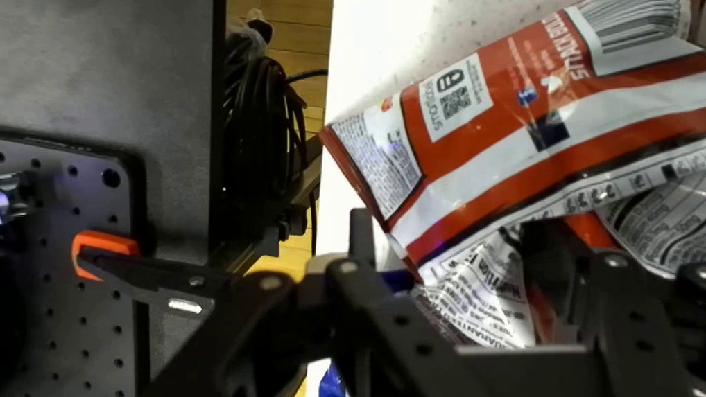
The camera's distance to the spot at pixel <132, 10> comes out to 277 mm.
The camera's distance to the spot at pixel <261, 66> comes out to 412 mm.
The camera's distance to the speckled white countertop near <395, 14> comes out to 205 mm.
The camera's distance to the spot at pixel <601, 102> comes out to 150 mm.
